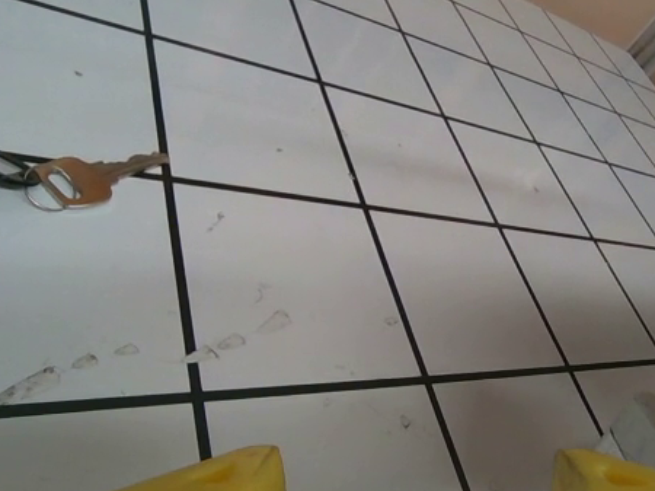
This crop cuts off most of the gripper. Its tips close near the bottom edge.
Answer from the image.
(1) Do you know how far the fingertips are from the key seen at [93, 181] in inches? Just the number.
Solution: 7.5
